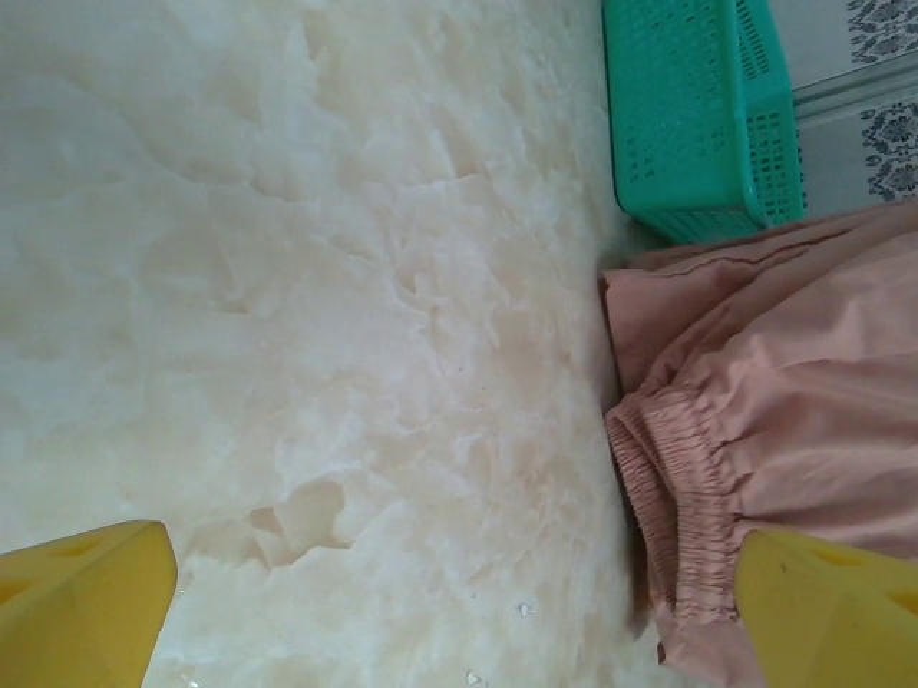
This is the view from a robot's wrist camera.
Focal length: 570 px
Input: What left-right and up-down translation of the end effector aligns it with the basket at column 706, row 158, leaving depth alone? A rough figure will do.
Output: right by 18 cm, up by 2 cm
Input: By how much should the gripper move forward to bring its tips level with the basket at column 706, row 158? A rough figure will do.
Output: 34 cm
